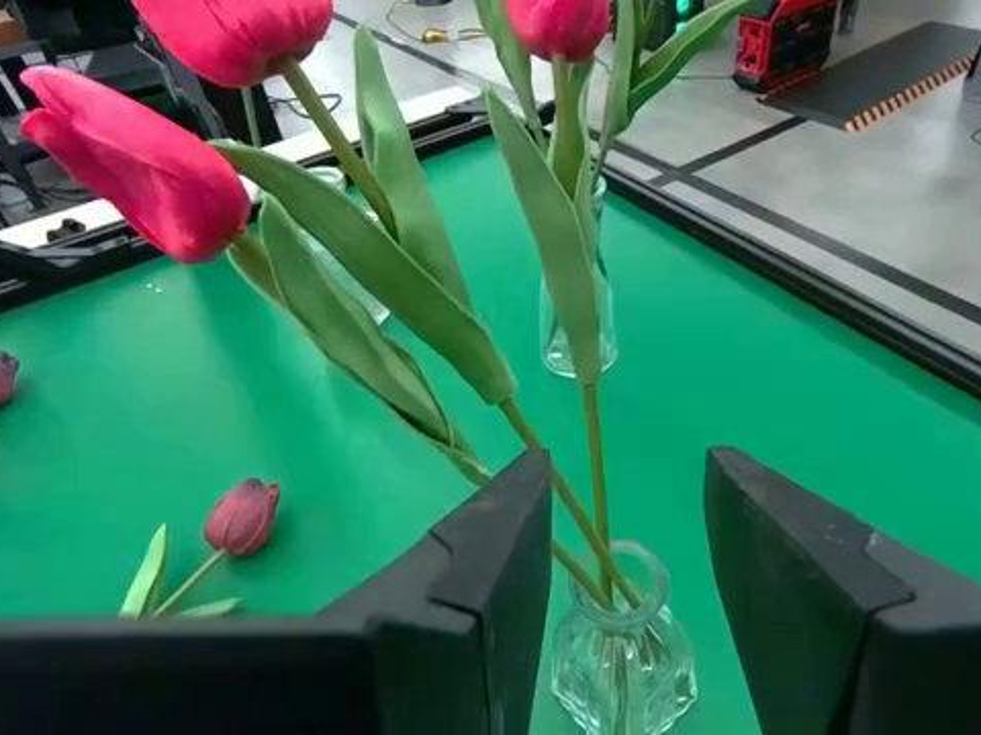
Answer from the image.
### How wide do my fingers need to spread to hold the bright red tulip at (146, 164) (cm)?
roughly 2.2 centimeters

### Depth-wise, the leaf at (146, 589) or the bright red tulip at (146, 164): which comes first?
Going with the bright red tulip.

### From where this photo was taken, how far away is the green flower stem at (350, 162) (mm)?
Maybe 165 millimeters.

